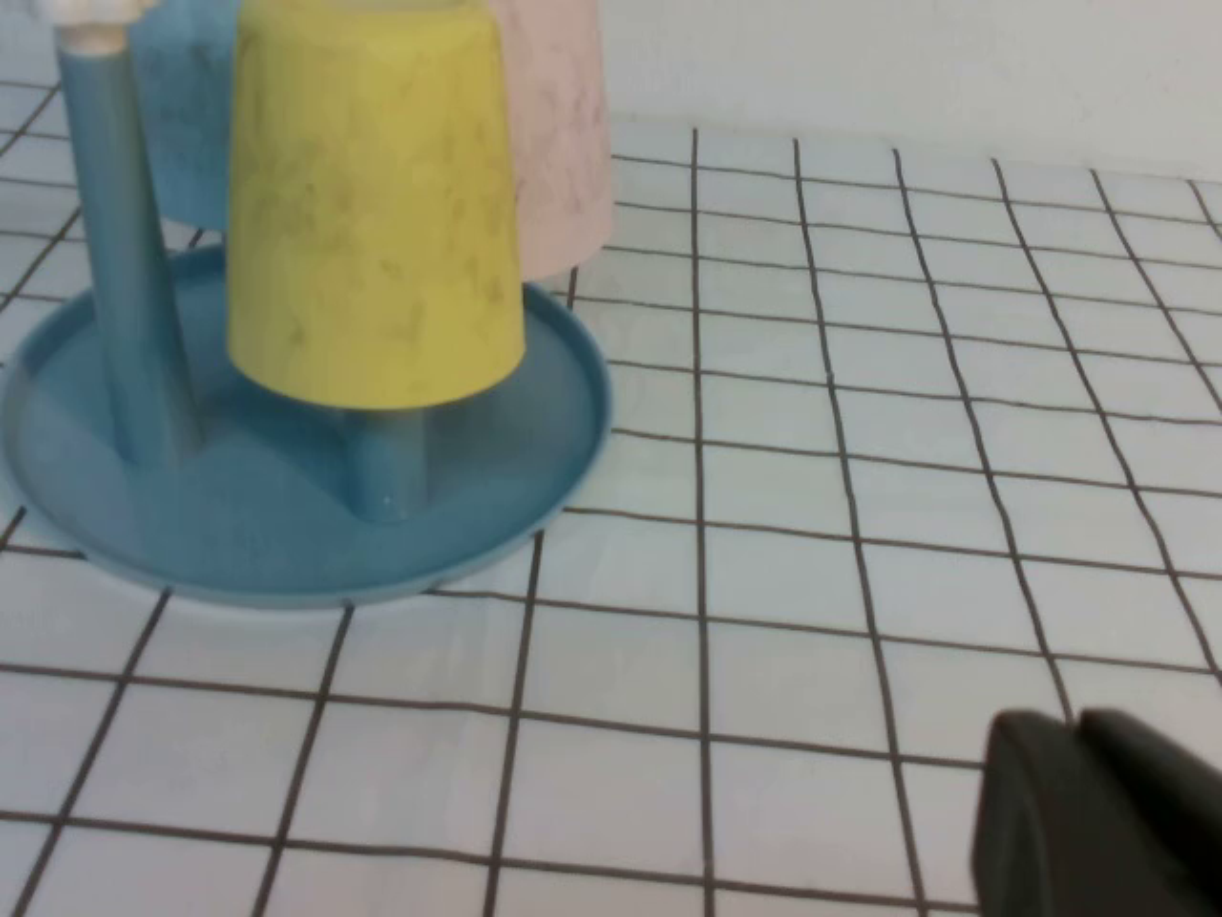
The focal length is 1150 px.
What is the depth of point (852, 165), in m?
0.56
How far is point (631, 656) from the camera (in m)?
0.31
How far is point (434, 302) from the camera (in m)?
0.27
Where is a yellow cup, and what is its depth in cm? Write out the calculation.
Pixel: (375, 277)
Opposite edges: (231, 204), (512, 204)
Size in the image = 512 - 231 = 281 px
True size ≈ 6.5 cm
Distance = focal length × true size / size in the image = 1150 × 6.5 / 281 = 26.6 cm
